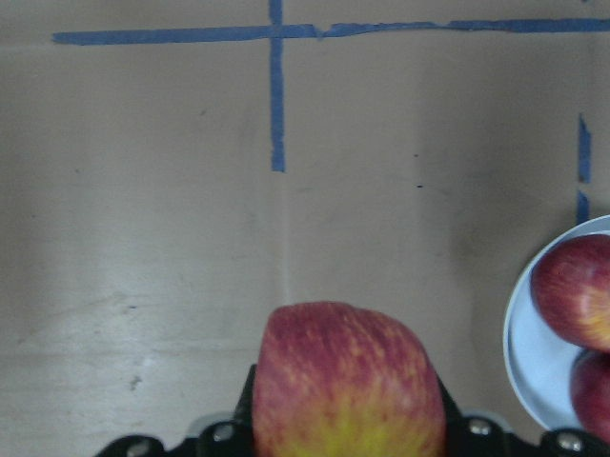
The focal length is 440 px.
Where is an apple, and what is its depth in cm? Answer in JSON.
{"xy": [346, 383], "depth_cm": 11.3}
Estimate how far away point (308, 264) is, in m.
0.339
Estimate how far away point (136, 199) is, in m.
0.332
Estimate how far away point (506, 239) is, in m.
0.341
